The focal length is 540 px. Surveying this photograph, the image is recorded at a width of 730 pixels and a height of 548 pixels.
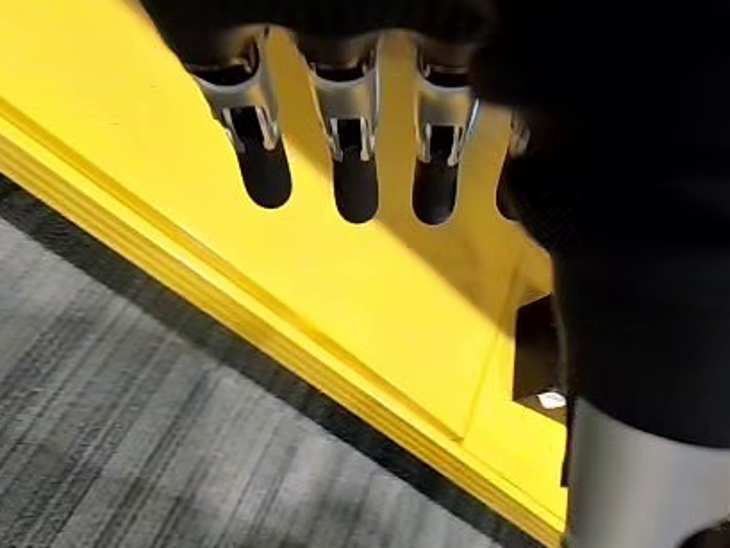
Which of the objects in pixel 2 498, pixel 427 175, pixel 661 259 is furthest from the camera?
pixel 2 498

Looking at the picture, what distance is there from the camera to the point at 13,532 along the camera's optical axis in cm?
45.1

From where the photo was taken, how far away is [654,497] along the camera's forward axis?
92 millimetres

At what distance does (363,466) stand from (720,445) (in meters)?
0.581

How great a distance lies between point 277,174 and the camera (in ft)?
0.567

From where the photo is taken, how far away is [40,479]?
472 millimetres

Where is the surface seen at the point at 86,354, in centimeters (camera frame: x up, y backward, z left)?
(-7.7, -52.5, 25.6)

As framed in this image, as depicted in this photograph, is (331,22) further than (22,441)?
No

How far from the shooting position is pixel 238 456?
0.552m

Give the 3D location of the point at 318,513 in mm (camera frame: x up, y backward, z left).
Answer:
(-261, -570, 52)

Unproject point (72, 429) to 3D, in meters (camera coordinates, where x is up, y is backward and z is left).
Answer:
(-0.140, -0.496, 0.259)

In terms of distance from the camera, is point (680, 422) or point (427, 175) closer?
point (680, 422)

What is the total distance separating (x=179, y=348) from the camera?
567 mm

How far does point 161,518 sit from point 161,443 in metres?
0.069

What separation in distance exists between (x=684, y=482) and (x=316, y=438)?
0.549 meters

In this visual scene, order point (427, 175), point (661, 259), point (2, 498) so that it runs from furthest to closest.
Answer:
point (2, 498) > point (427, 175) > point (661, 259)

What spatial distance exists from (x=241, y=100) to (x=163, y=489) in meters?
0.468

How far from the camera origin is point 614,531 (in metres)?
0.102

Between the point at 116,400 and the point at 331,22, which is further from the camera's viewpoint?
the point at 116,400

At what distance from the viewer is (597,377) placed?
3.39 inches

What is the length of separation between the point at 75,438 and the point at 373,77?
47.3 cm

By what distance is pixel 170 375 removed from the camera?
0.552 meters

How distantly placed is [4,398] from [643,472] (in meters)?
0.534
